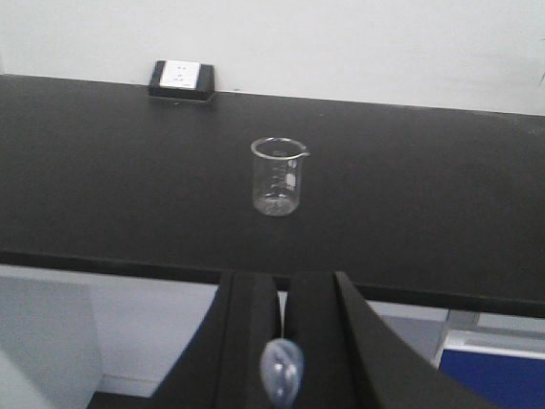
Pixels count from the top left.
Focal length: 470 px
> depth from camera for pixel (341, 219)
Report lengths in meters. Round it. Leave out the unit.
0.66
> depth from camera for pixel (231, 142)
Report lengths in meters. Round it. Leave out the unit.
0.89
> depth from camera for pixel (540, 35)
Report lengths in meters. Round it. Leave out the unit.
1.05
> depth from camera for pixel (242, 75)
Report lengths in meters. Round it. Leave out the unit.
1.16
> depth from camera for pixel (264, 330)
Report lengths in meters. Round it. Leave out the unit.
0.10
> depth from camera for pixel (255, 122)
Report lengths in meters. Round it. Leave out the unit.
1.00
